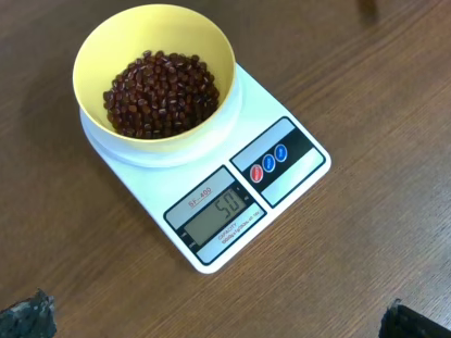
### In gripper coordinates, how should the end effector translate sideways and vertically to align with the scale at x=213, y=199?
In gripper coordinates, pointing the fingers straight at the scale at x=213, y=199 calls for a shift of 0.3 in left and 2.3 in down.

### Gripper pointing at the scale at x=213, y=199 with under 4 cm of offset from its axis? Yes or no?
No.

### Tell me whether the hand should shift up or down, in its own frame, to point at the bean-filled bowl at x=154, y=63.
For pointing at the bean-filled bowl at x=154, y=63, the required vertical shift in the gripper's own frame is up.

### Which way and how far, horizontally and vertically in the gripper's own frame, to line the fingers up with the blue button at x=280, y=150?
The alignment correction needed for the blue button at x=280, y=150 in the gripper frame is 2.0 in right and 1.1 in down.

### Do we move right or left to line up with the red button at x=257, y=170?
In the photo, the red button at x=257, y=170 is found to the right of the gripper.

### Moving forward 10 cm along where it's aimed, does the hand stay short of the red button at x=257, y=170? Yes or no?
Yes.

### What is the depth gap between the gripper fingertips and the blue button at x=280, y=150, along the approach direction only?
The forward offset of the blue button at x=280, y=150 from the gripper's fingertips along the approach axis is 8.8 in.

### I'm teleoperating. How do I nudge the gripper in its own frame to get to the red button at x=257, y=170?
In the end effector's own frame, reaching the red button at x=257, y=170 takes a move of 1.2 in right, 1.6 in down and 8.3 in forward.

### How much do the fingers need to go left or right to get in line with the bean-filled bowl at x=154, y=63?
The TCP must translate sideways to align with the bean-filled bowl at x=154, y=63, by 2.3 in left.

